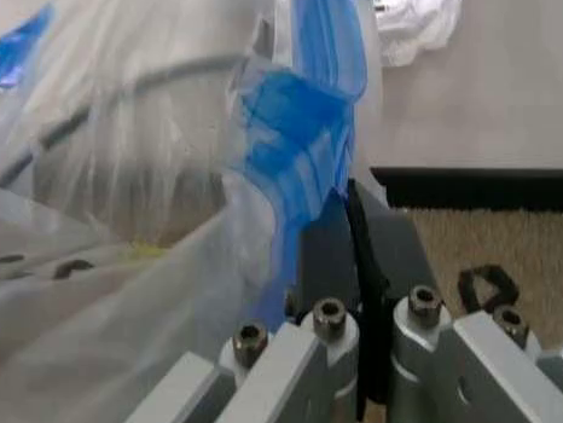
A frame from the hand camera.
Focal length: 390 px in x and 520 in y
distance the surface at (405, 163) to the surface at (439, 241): 0.089 metres.
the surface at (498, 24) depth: 0.402 metres.
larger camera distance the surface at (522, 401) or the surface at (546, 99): The surface at (546, 99).
